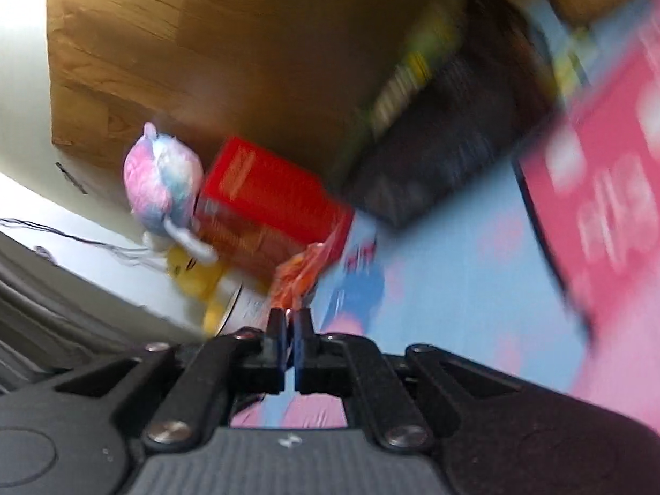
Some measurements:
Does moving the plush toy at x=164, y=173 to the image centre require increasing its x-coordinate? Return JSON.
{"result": "yes"}
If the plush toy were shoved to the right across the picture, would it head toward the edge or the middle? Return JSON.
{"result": "the middle"}
